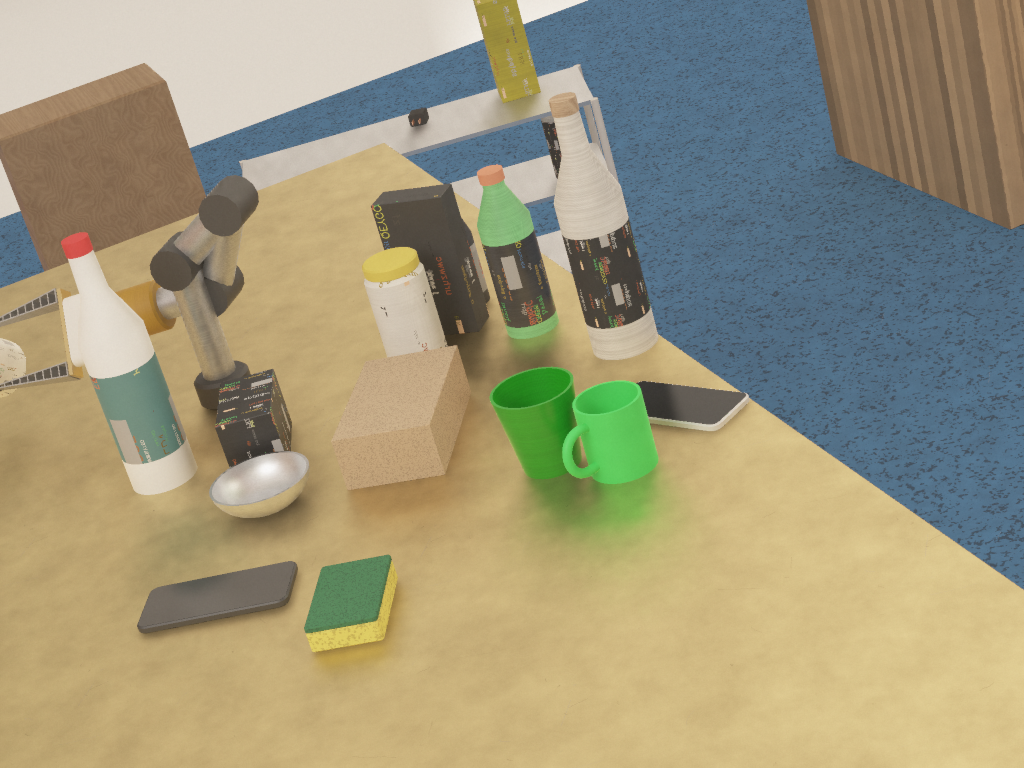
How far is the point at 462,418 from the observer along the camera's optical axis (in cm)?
222.3

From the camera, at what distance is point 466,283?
7.871ft

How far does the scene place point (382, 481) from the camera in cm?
213.2

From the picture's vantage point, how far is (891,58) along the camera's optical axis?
4.668m

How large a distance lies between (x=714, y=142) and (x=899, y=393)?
1.656m

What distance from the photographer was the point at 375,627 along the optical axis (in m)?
1.851

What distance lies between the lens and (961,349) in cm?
403.8

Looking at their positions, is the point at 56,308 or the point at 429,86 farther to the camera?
the point at 429,86

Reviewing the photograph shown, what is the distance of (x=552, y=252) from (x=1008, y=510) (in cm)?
96.2

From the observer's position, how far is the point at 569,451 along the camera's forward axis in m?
1.975

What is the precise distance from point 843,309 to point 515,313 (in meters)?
2.101

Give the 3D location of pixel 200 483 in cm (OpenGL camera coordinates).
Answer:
(-34.8, -11.1, -225.1)

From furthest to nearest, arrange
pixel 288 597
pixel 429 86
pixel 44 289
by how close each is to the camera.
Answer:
pixel 429 86 → pixel 44 289 → pixel 288 597

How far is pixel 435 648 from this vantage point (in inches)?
71.79

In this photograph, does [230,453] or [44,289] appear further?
[44,289]

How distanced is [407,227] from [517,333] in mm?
181

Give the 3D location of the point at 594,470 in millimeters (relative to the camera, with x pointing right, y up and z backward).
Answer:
(82, -86, -2002)
